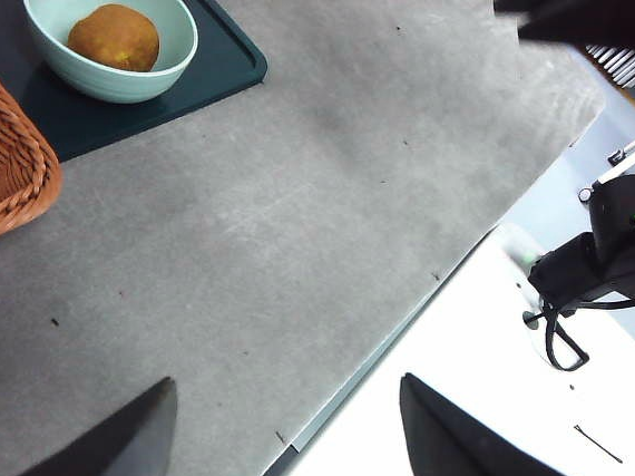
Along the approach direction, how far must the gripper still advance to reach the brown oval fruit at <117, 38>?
Roughly 11.8 inches.
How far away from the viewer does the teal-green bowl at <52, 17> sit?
Depth: 15.0 inches.
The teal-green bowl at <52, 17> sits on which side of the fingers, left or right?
That's left.
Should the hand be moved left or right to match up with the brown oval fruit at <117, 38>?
Going by the photo, left.
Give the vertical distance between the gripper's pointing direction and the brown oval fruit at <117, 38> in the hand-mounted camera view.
Estimate: 3.9 inches up.
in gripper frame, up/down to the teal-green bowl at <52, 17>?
Moving 4.5 inches up aligns it.
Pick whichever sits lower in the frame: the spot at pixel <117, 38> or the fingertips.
The fingertips are lower in the frame.
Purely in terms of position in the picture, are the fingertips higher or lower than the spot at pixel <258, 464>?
In the picture, the fingertips appear higher than the spot at pixel <258, 464>.
